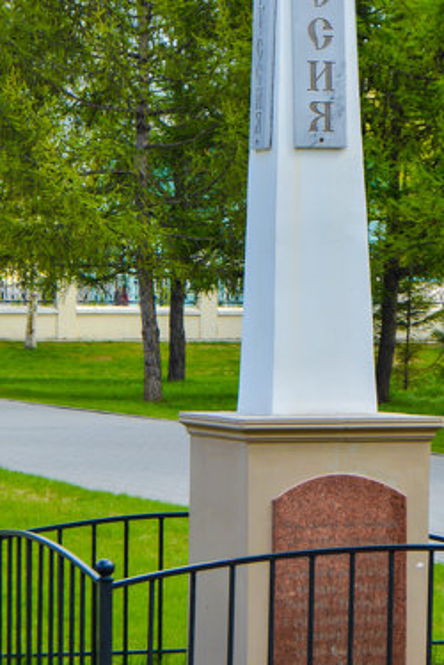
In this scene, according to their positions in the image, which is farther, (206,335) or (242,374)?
(206,335)

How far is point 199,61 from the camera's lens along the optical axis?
1129 inches

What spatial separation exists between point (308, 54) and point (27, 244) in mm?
20917

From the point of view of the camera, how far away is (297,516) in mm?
7197

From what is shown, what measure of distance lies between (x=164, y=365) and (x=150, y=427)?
71.0 feet

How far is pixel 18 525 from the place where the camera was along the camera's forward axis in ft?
41.1

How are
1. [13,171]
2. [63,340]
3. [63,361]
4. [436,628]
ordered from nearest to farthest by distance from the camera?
[436,628] < [13,171] < [63,361] < [63,340]

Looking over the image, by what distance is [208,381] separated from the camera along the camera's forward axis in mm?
36258

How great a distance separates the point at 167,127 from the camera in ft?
98.1

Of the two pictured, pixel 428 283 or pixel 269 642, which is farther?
pixel 428 283

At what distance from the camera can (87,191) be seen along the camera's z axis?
28.1m

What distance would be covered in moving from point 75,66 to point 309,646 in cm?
2307

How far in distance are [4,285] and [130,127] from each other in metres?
22.5

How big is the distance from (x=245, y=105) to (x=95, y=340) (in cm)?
2546

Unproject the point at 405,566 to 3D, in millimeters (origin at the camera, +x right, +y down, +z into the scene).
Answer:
(795, 1007, 7372)

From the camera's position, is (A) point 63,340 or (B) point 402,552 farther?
(A) point 63,340

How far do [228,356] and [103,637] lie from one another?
1620 inches

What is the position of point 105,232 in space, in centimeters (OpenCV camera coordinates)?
(-189, -164, 2761)

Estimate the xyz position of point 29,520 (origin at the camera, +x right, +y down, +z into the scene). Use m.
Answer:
(-1.44, 1.40, 12.87)

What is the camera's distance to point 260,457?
281 inches

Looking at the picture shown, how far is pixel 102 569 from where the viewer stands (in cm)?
649

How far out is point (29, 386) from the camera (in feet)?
113

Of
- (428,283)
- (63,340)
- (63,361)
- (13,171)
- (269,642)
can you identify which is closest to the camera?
(269,642)
